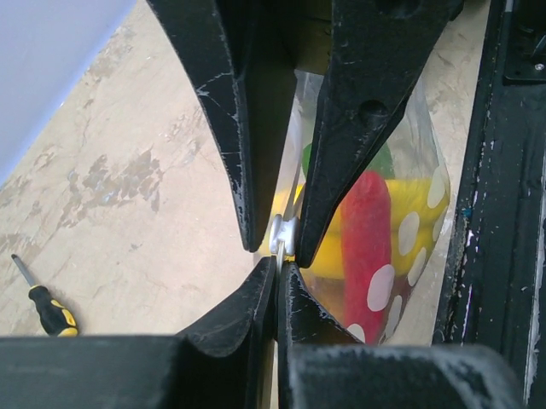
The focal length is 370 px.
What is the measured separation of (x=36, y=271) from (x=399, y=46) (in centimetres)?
58.7

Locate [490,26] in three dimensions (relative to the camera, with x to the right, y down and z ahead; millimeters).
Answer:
(291, -237, 468)

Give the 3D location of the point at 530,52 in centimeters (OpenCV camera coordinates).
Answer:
(30.8, -18.2, 41.7)

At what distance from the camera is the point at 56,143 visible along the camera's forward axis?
0.658 meters

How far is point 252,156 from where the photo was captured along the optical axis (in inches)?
4.70

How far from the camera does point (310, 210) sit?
12.5 cm

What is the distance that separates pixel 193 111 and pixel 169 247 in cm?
22.8

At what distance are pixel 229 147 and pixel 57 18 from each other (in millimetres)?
770

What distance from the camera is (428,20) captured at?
68 mm

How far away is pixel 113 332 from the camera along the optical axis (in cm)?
43.8

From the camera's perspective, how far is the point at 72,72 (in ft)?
2.429

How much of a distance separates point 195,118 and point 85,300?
295mm

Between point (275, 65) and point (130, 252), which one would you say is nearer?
point (275, 65)

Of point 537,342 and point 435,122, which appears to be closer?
point 537,342

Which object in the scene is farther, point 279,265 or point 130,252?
point 130,252

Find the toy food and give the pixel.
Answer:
(365, 243)

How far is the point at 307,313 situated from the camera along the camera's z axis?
0.290 feet

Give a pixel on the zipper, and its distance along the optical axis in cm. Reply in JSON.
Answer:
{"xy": [283, 237], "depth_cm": 14.3}

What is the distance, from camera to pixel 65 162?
62.6cm
